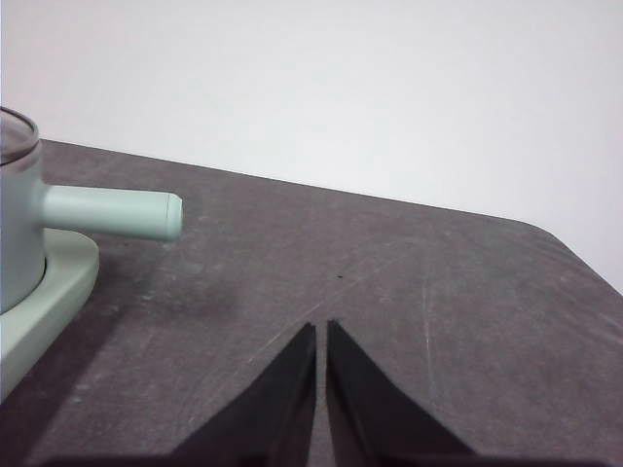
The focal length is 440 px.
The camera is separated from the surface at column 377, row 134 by 27.9 inches.
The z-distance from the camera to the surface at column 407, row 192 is 29.4 inches.
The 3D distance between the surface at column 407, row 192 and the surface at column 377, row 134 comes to 4.4 inches.
